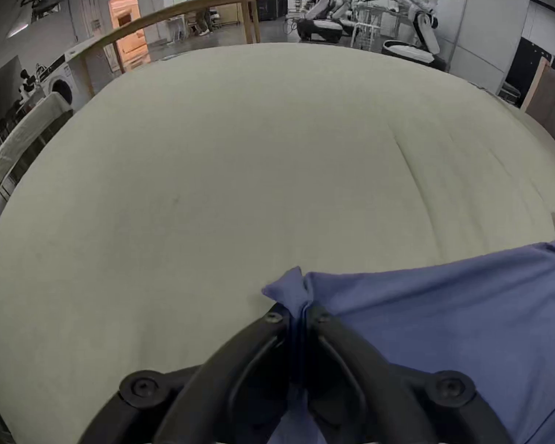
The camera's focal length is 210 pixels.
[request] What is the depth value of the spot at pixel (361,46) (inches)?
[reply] ~82.4 in
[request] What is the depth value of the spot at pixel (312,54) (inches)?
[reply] ~16.9 in
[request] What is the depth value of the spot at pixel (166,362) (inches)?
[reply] ~3.9 in
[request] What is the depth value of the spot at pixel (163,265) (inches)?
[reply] ~5.3 in
